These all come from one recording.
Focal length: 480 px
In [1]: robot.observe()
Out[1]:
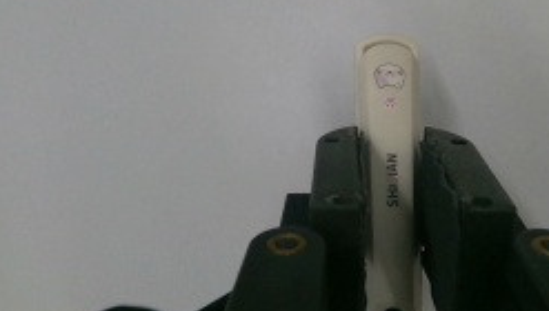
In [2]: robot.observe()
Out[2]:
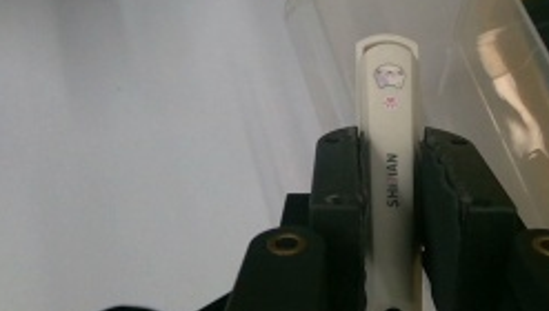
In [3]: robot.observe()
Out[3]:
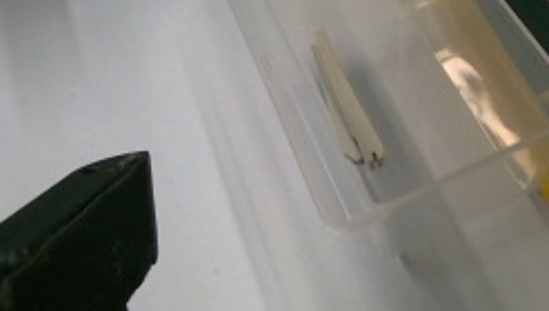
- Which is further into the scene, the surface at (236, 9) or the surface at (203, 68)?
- The surface at (203, 68).
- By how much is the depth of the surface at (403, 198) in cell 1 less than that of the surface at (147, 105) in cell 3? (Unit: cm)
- 18.2 centimeters.
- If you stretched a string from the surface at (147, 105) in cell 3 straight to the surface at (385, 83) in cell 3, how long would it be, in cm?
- 13.0 centimeters.
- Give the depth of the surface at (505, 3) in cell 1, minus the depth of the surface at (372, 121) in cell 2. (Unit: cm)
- 4.4 centimeters.
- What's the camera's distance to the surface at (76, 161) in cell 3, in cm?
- 26.8 centimeters.
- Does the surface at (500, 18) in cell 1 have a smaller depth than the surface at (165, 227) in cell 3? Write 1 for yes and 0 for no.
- 1
